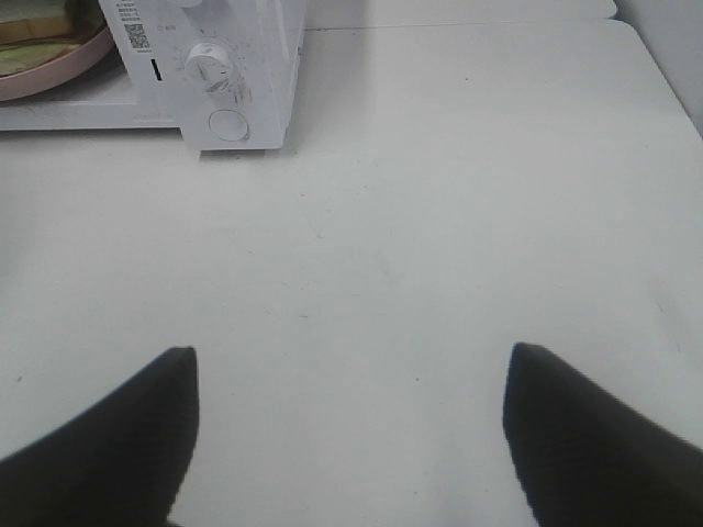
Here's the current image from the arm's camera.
Distance of point column 367, row 244 from the lens? Use a full sentence.

The estimated depth of point column 367, row 244 from the camera is 45.9 cm.

Distance of the microwave at column 253, row 66 from the lens? Use a full sentence.

The estimated depth of the microwave at column 253, row 66 from the camera is 45.2 cm.

Distance of point column 119, row 373 from the lens? Use a full sentence.

The estimated depth of point column 119, row 373 from the camera is 39.4 cm.

Distance of the sandwich at column 33, row 22 from the lens? Use a full sentence.

The estimated depth of the sandwich at column 33, row 22 from the camera is 51.4 cm.

Distance of point column 203, row 257 from the lens? Use a full sentence.

The estimated depth of point column 203, row 257 from the camera is 45.9 cm.

Distance of point column 490, row 29 from the lens? Use a full sentence.

The estimated depth of point column 490, row 29 from the camera is 66.8 cm.

Which of point column 590, row 294 and point column 196, row 153 is the camera farther from? Use a full sentence.

Seen from the camera, of point column 590, row 294 and point column 196, row 153 the further one is point column 196, row 153.

